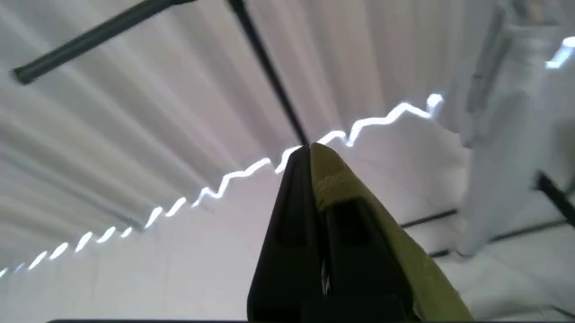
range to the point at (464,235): 1.09m
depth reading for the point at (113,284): 1.59m
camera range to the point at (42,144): 1.22m
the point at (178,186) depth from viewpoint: 1.63m
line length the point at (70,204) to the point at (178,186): 0.55m
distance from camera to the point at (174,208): 1.74m
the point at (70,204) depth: 1.53m
